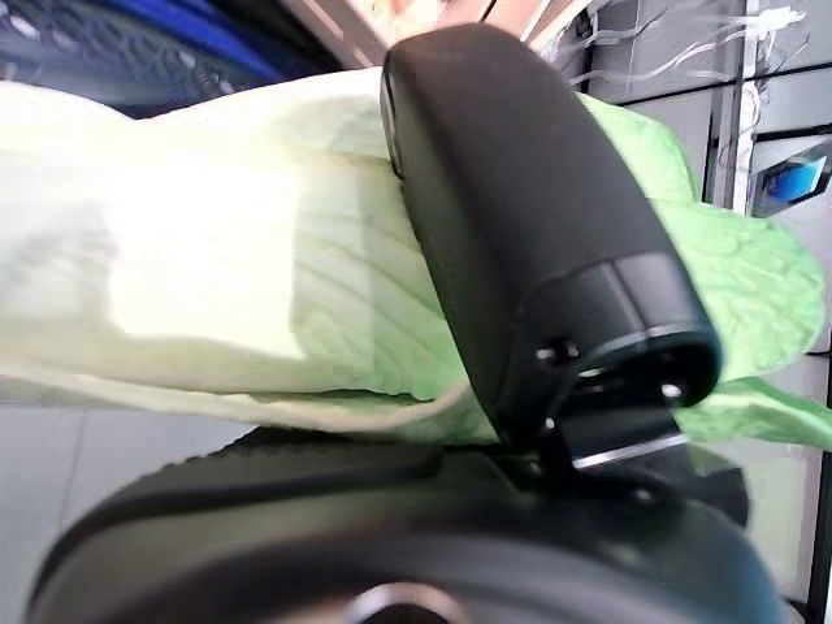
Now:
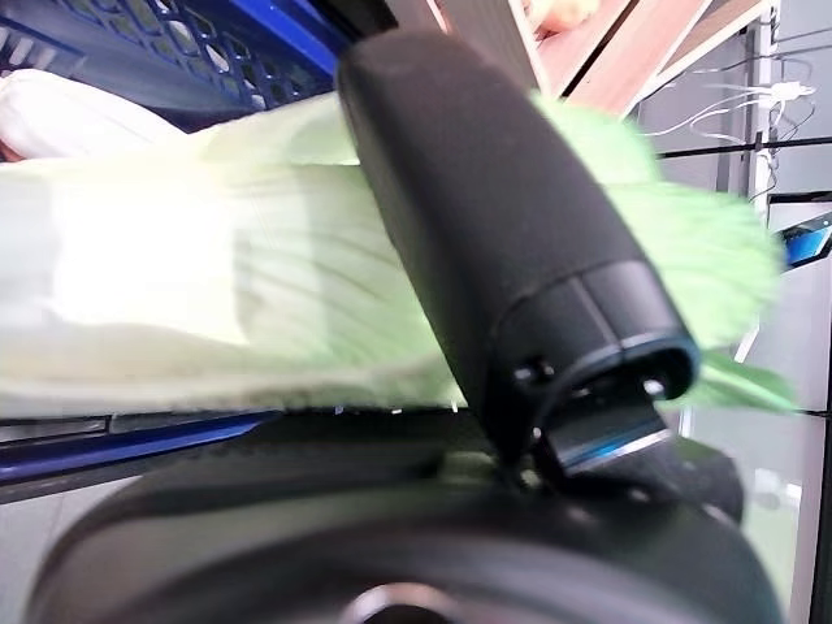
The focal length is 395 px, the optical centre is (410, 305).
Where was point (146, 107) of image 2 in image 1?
[101, 102]
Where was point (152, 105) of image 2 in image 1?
[106, 101]
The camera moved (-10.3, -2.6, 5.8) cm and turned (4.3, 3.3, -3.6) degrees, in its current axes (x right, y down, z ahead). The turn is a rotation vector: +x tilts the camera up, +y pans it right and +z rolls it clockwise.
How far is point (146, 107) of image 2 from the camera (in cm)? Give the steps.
Match in image 1: (101, 102)
Lens distortion: small
Without the rotation = (101, 102) rotated by (-4.3, -3.3, 3.6) degrees = (88, 110)
Disparity in x = 88 - 146 = -58 px
Pixels from centre = 88 - 410 = -322 px
Depth = (focal length * move right - pixels from centre * move ahead) / disparity = (395 * (-10.3) - (-322) * 5.8) / (-58) = (-4068.5 - (-1867.6)) / (-58) = -2200.9 / (-58) = 37.9 cm
